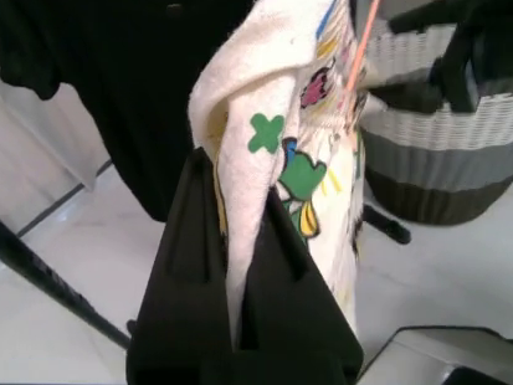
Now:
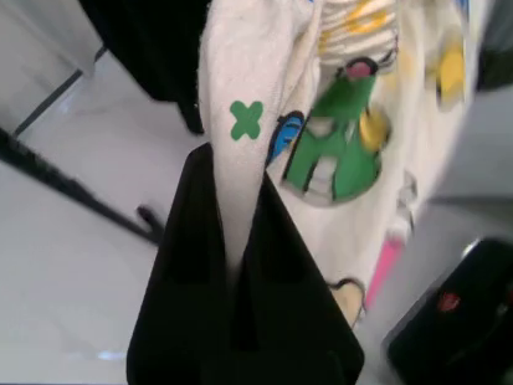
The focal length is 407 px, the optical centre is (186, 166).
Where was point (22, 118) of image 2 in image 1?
[23, 224]
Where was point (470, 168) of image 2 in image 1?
[442, 297]
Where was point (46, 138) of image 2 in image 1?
[44, 245]
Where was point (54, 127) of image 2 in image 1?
[51, 235]
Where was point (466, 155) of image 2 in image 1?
[438, 284]
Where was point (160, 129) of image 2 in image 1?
[154, 244]
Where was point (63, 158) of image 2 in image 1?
[57, 267]
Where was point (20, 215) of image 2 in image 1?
[7, 324]
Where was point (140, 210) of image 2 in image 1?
[131, 325]
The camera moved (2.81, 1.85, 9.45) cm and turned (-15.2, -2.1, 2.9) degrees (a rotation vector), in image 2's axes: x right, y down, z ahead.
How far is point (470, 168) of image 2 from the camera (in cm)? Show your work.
Match in image 1: (442, 297)
Lens distortion: small
With the camera's turn undone = (442, 297) rotated by (15.2, 2.1, -2.9) degrees = (455, 174)
Disparity in x = 455 - 470 = -15 px
Pixels from centre = 455 - 186 = 269 px
Depth = (focal length · move right - pixels from centre · move ahead) / disparity = (407 · 2.81 - 269 · 9.45) / (-15) = (1143.67 - 2542.05) / (-15) = -1398.38 / (-15) = 93.2 cm
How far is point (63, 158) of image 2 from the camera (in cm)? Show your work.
Match in image 1: (57, 267)
Lens distortion: small
With the camera's turn undone = (57, 267) rotated by (15.2, 2.1, -2.9) degrees = (79, 162)
Disparity in x = 79 - 63 = 16 px
Pixels from centre = 79 - 186 = -107 px
Depth = (focal length · move right - pixels from centre · move ahead) / disparity = (407 · 2.81 - (-107) · 9.45) / 16 = (1143.67 - (-1011.15)) / 16 = 2154.82 / 16 = 134.7 cm
